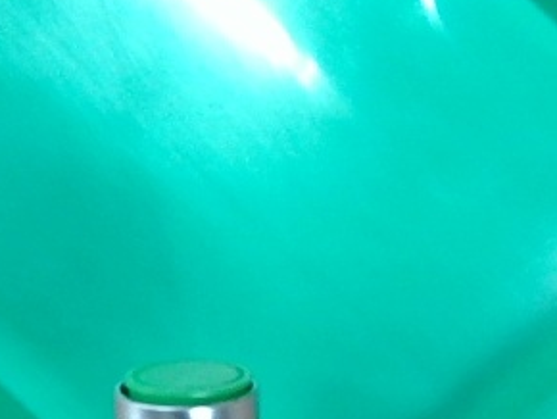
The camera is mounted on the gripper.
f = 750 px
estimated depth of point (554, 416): 21.3 centimeters
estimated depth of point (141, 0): 24.7 centimeters
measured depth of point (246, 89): 24.5 centimeters
